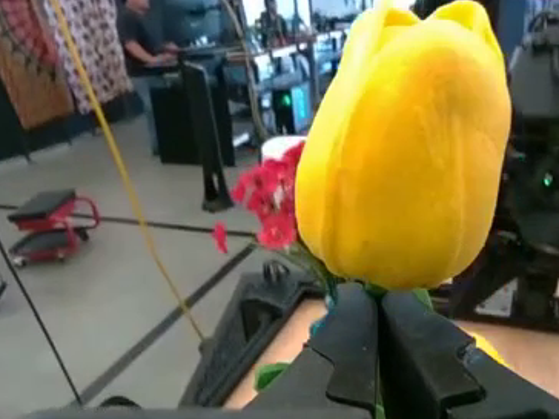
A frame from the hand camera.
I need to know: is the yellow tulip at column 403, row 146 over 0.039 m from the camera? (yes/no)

Yes.

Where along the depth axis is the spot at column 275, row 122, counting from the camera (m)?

~5.338 m.

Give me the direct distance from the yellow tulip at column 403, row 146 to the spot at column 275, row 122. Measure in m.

~5.329 m.

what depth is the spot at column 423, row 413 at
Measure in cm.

~6.9 cm.

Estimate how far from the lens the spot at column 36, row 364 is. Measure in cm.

~229.0 cm.

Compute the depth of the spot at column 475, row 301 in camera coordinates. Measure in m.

~0.427 m.

